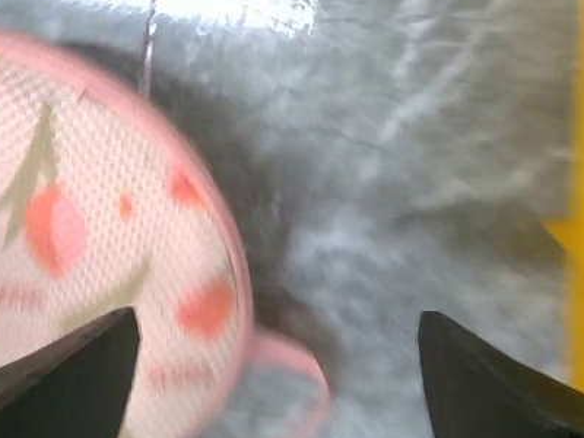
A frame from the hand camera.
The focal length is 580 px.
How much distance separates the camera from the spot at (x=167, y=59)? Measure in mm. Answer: ~211 mm
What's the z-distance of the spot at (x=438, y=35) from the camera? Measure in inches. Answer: ~7.7 in
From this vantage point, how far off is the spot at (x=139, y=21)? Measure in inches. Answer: ~8.2 in
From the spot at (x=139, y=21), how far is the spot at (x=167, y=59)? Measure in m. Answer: ~0.016 m
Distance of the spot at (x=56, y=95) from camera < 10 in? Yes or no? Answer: yes
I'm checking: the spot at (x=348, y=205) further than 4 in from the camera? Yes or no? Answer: yes
